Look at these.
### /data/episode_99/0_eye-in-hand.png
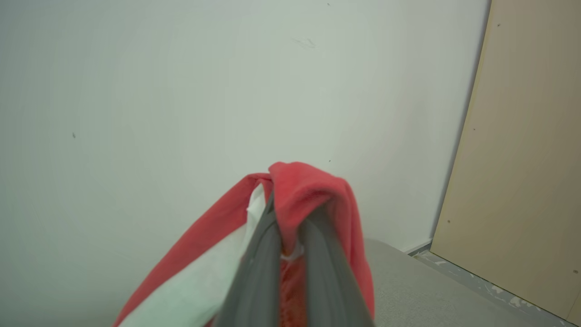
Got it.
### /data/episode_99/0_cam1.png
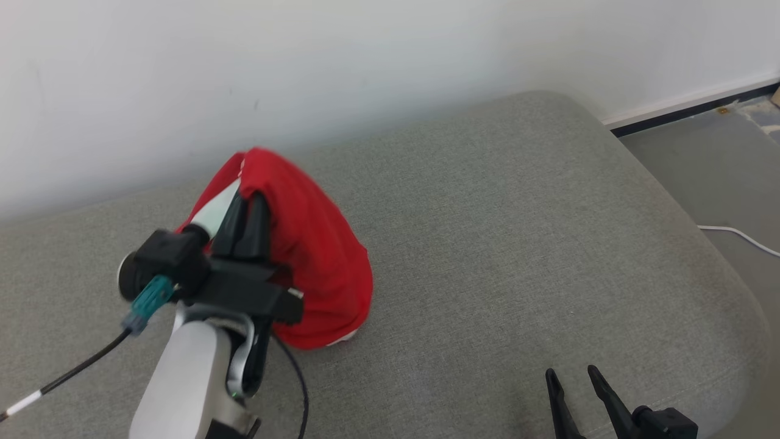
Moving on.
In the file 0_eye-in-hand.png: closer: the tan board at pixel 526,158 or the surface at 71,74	the surface at 71,74
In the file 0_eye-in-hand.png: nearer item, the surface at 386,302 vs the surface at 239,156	the surface at 386,302
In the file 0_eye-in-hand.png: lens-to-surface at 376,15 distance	60.9 centimeters
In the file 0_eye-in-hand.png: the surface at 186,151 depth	45.8 centimeters
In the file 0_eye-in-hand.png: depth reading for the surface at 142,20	36.5 centimeters
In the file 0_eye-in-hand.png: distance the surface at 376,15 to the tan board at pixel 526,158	74.9 centimeters
